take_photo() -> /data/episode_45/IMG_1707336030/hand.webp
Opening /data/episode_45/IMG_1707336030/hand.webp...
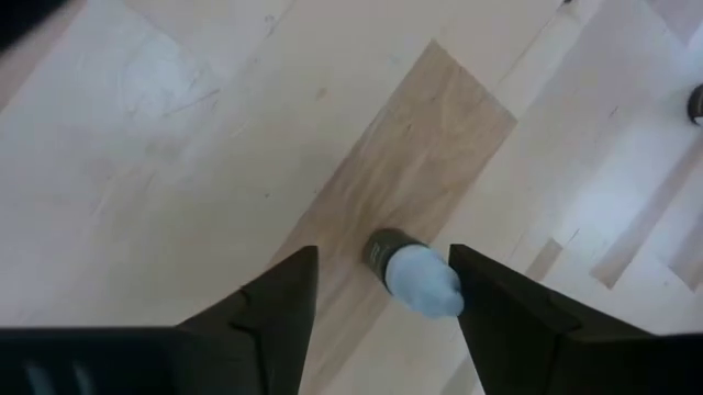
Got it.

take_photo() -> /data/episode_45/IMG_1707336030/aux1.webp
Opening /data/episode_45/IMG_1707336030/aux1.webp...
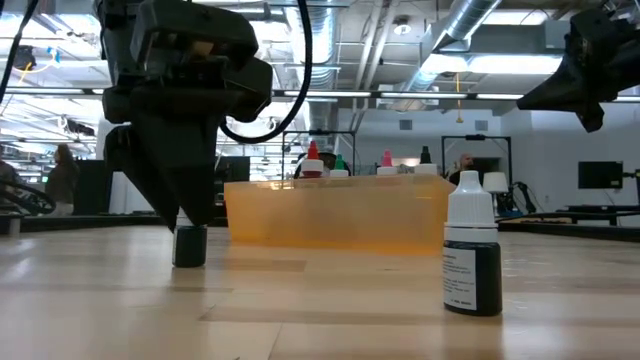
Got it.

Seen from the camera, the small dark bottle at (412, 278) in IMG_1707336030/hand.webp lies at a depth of 10 cm.
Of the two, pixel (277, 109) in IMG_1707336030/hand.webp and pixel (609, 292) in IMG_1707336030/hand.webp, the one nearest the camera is pixel (277, 109) in IMG_1707336030/hand.webp.
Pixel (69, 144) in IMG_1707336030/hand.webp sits 11 cm from the camera.
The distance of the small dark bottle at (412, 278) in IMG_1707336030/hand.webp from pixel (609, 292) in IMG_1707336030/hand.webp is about 12 cm.
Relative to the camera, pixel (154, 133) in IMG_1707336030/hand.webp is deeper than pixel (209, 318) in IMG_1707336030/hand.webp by 5 cm.
